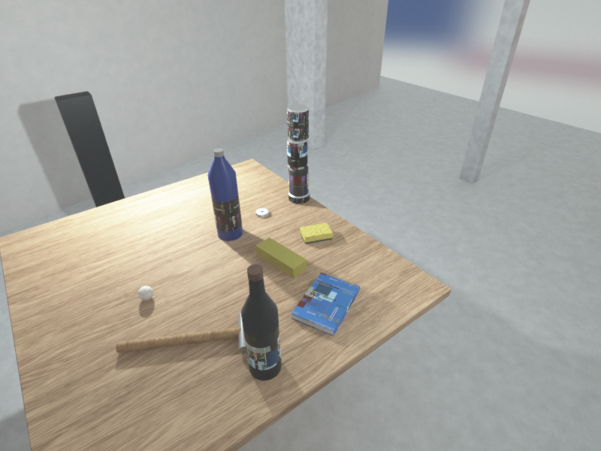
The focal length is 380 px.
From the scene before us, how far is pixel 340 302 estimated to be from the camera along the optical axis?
1.022 metres

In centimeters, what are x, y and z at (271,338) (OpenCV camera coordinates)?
(-6.0, 23.4, 78.4)

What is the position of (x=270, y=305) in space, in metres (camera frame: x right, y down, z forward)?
(-0.059, 0.160, 0.758)

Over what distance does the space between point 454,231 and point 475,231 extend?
0.146m

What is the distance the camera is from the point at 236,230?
127.0 cm

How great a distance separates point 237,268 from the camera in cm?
116.8

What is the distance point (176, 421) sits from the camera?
78.3 cm

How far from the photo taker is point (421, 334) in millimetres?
1938

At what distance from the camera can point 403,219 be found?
279.3cm

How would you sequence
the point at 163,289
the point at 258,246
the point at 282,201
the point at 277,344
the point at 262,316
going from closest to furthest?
the point at 262,316, the point at 277,344, the point at 163,289, the point at 258,246, the point at 282,201

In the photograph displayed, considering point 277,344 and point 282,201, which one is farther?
point 282,201

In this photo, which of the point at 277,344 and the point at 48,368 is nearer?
the point at 277,344

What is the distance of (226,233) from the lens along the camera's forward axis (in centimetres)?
126.4

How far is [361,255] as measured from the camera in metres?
1.211

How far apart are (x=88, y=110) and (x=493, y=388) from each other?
243.1 cm

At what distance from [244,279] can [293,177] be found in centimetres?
46.3

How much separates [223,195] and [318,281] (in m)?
0.398
